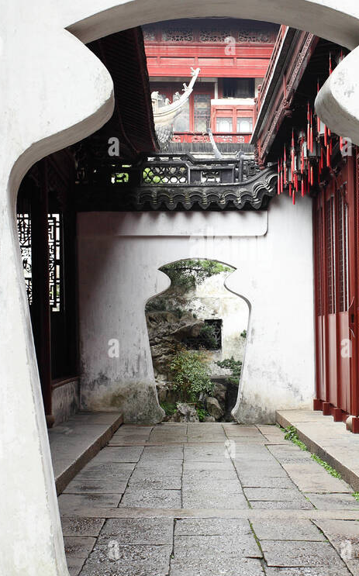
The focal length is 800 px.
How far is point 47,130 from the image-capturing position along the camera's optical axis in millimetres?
2970

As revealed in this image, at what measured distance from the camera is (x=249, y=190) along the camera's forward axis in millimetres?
10909

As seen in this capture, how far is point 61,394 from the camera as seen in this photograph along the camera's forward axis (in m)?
9.56

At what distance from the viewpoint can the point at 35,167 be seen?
27.3ft

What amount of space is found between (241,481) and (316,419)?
3.06 meters

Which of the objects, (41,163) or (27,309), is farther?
(41,163)

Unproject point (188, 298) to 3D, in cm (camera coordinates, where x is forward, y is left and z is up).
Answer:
(1804, -20, -22)

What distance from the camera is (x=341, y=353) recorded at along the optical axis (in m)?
8.94

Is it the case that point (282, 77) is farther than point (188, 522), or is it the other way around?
point (282, 77)

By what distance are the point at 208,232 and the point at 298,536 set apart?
679 cm

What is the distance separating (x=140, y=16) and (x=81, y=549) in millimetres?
2892

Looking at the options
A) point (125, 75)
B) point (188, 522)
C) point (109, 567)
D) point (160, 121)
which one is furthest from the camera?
point (160, 121)

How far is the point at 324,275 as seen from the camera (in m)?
10.1

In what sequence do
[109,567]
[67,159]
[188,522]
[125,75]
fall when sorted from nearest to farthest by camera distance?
[109,567] < [188,522] < [125,75] < [67,159]

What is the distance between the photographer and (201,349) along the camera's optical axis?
17.5 m

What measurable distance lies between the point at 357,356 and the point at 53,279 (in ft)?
13.5

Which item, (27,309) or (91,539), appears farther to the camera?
(91,539)

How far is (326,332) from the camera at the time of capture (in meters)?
9.98

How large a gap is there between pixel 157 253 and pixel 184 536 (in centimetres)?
667

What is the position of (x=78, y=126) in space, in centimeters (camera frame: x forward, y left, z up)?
(301, 37, 60)

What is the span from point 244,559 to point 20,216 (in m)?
5.32

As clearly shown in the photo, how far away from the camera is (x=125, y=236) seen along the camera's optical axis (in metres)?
11.2

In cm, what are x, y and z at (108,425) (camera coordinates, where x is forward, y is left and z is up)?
(931, 82, -158)
